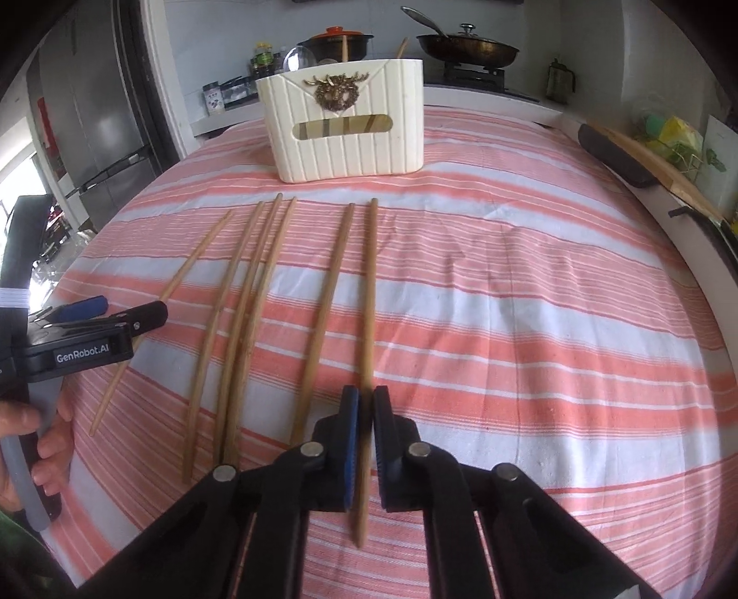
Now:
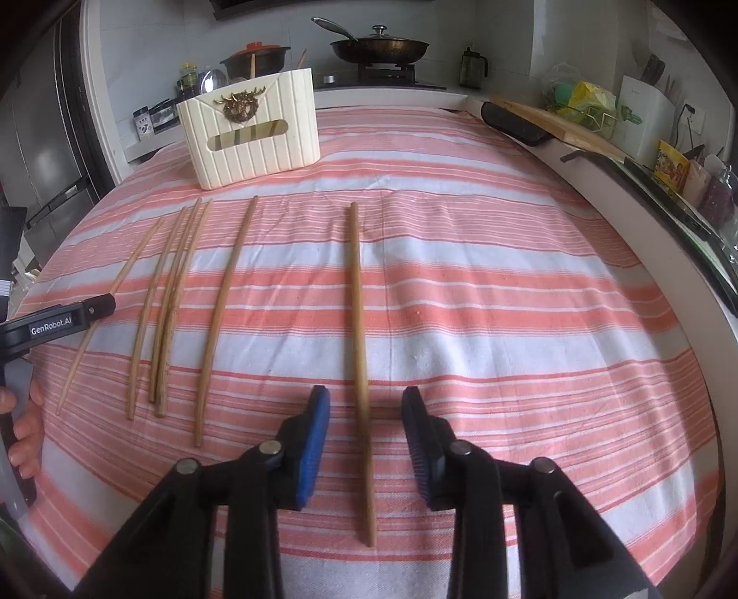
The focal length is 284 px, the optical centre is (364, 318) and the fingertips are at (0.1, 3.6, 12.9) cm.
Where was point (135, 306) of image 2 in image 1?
[194, 328]
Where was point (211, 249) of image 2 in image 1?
[296, 268]
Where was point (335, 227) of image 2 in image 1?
[455, 267]
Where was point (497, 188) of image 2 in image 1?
[611, 238]
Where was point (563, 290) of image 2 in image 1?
[669, 384]
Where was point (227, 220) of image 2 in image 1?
[316, 231]
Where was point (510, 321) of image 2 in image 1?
[625, 422]
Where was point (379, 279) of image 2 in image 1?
[509, 353]
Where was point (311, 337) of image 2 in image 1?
[431, 425]
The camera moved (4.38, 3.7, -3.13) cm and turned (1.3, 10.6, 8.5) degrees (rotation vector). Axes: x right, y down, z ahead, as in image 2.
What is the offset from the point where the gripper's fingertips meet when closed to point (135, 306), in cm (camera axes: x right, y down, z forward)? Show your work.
Match in image 1: (194, 328)
Lens distortion: too large to triangulate
Depth by eye ≈ 16.9 cm
Right of the camera ≈ -18.0 cm
Down from the camera ≈ -0.9 cm
From the fingertips = (right, down, depth) - fingertips = (-18.0, -0.9, 16.9) - (0.1, 3.6, 12.9) = (-18.1, -4.5, 4.0) cm
Would the fingertips close on that exact spot? no
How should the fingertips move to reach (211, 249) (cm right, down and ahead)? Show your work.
Match in image 1: (296, 268)
Lens distortion: too large to triangulate
Depth by eye ≈ 20.6 cm
Right of the camera ≈ -12.7 cm
Down from the camera ≈ -5.7 cm
From the fingertips = (right, down, depth) - fingertips = (-12.7, -5.7, 20.6) - (0.1, 3.6, 12.9) = (-12.8, -9.3, 7.7) cm
Would the fingertips close on that exact spot? no
